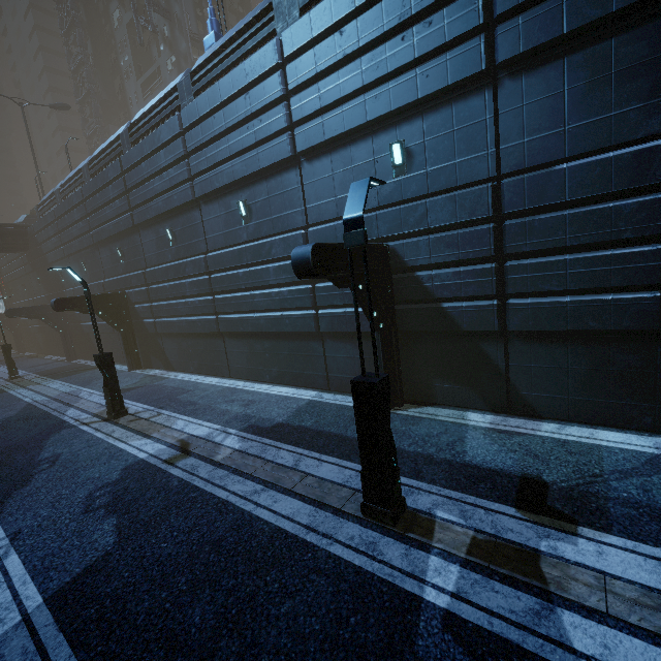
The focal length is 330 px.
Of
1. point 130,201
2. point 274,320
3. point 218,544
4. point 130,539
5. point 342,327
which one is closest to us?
point 218,544

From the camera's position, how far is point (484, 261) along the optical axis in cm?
841

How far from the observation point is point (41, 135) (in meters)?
59.9

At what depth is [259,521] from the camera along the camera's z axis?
6.02 m

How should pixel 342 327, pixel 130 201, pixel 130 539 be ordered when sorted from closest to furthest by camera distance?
pixel 130 539
pixel 342 327
pixel 130 201

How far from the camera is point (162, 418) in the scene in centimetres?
1180

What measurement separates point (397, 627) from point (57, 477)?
9.11 meters

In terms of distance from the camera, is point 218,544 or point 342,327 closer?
point 218,544

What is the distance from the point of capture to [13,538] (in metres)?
6.40

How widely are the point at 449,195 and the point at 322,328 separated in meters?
5.78

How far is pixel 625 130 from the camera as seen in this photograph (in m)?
6.48

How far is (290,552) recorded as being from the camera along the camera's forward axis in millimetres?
5242

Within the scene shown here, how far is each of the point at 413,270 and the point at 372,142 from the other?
387 cm

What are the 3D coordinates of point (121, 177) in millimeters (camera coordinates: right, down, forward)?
(-11578, -8491, 18297)

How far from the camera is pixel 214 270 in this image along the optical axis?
48.3 feet

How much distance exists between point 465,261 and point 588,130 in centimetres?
344

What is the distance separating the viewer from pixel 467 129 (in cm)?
805

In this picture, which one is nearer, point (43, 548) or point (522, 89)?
point (43, 548)

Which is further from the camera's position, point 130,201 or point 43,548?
point 130,201

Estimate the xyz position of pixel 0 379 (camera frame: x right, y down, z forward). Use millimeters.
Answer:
(-23760, 3532, 23797)

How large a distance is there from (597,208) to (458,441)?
5.80 meters

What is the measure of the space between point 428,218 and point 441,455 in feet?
19.6

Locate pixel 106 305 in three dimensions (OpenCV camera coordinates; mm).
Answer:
(-13235, -1498, 19562)
